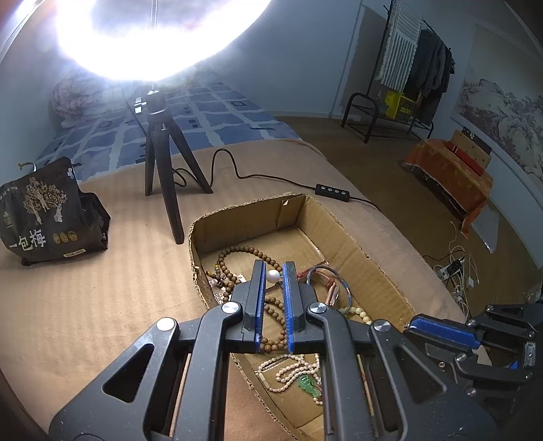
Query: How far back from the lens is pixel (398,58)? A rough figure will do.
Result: 117 cm
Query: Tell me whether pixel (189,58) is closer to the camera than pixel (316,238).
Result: Yes
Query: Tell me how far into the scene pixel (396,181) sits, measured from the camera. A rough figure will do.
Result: 119 cm
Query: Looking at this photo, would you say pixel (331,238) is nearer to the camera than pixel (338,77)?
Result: Yes
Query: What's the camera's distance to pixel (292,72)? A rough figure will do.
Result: 141 cm
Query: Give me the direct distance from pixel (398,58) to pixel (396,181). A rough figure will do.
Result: 115 cm
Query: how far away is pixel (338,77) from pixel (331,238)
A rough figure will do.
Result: 194 cm
